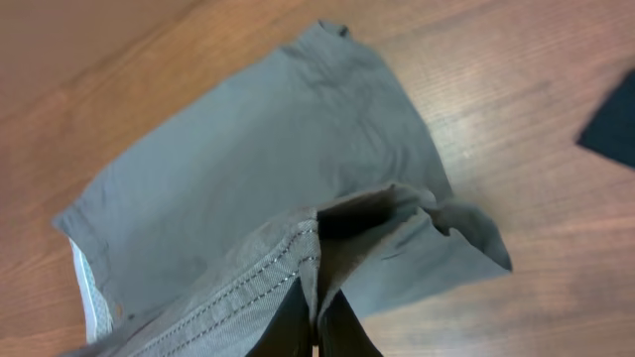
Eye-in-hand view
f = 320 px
From the viewpoint of this photo, pixel (514, 335) is 0.280 m away.
Between pixel (227, 183) and pixel (565, 278), the greater distance from the camera belongs to pixel (227, 183).
Measured from the camera, pixel (487, 114) is 0.295 m away.
The estimated depth of pixel (274, 197) from the camera is 0.362 m.
Measured from the camera, pixel (587, 40) is 0.270 m away.
Seen from the camera, pixel (312, 280) lies at a depth of 0.085 m.
